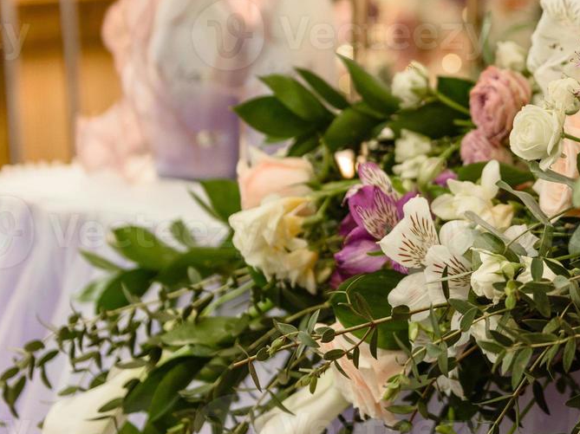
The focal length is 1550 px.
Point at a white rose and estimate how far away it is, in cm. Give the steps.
Position in the image: (277, 240)
Edge pixels: (254, 208), (316, 290)
Span in the image = √((316 - 254)² + (290 - 208)²) = 103 px
Physical span ≈ 6.7 cm
Distance = focal length × physical span / span in the image = 1550 × 6.7 / 103 = 100.8 cm
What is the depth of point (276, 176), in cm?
106.8
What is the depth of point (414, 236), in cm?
88.5
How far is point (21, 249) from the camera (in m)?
1.41
